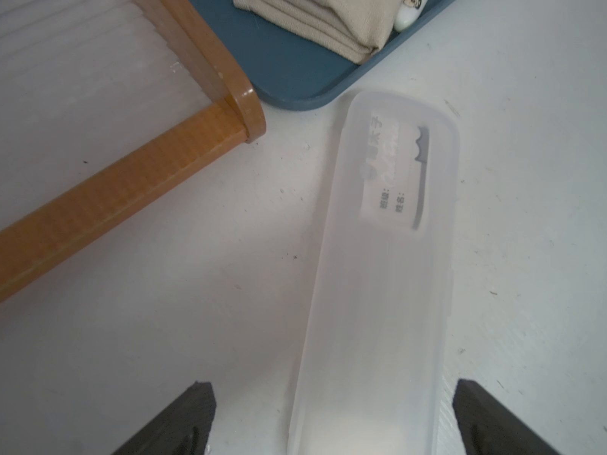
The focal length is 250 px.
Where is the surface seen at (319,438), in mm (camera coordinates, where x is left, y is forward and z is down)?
(-9, 127, 104)

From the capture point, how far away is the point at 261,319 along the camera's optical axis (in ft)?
0.457

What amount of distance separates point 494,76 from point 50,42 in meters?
0.295

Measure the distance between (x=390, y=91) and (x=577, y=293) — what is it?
0.616 ft

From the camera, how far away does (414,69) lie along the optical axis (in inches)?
7.50

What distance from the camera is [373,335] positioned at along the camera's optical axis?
0.468 ft

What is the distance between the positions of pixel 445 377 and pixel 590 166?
0.203 metres

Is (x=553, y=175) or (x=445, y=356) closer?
(x=445, y=356)

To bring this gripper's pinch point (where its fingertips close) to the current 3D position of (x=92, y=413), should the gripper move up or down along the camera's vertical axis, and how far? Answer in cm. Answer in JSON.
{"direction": "down", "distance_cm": 2.6}

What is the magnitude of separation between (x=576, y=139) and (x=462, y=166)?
0.114 meters

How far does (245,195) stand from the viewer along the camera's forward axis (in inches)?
6.10

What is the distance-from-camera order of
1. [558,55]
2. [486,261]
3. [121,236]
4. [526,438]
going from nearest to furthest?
[526,438] → [121,236] → [486,261] → [558,55]

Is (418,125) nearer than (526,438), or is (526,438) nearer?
(526,438)

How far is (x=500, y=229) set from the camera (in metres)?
0.169

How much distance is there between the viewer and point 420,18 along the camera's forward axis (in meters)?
0.198

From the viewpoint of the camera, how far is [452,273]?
157 mm

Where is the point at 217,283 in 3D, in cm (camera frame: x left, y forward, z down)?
(4.6, 14.2, 3.0)

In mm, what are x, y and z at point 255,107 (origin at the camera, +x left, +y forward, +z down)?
(24, 139, -59)

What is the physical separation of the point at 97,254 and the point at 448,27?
11.21 inches

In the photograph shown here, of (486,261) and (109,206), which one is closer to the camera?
(109,206)

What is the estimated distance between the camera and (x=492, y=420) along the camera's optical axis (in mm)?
62

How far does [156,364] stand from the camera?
0.129 metres

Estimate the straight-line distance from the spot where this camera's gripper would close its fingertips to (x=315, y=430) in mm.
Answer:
57

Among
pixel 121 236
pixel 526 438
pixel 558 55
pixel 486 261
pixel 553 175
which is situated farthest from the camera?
pixel 558 55

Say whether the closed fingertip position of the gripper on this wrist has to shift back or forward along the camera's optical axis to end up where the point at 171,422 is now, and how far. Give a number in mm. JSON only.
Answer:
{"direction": "back", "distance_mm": 19}

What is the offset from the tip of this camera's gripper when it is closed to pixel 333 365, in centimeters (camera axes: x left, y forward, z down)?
(-1.0, 4.5, 1.6)

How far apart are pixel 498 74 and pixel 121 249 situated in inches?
11.39
